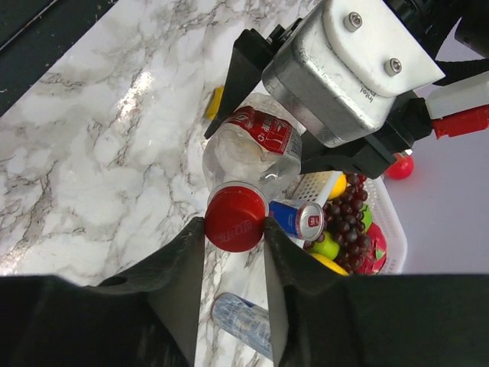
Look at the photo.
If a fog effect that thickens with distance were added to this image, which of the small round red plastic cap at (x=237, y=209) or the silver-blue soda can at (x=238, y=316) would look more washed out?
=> the silver-blue soda can
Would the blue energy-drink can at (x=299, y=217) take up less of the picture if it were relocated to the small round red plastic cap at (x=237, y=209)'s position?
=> no
